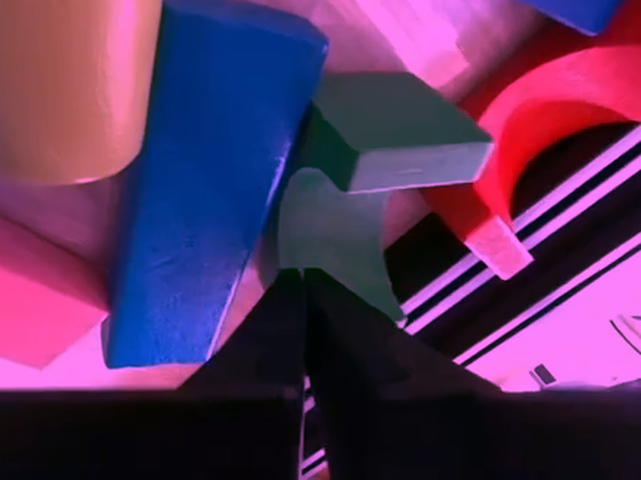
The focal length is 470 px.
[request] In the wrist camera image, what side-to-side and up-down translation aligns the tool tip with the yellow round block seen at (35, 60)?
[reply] 3.5 cm left / 5.4 cm up.
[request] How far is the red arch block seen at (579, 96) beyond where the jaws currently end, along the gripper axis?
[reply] 1.3 cm.
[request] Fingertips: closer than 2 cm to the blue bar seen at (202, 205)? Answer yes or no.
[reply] No.
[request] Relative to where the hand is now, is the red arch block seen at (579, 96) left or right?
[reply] Right.
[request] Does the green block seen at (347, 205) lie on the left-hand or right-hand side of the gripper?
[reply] Right.
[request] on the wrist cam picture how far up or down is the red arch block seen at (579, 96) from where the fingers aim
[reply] 4.5 cm up.
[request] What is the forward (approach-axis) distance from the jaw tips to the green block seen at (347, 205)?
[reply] 0.8 cm.
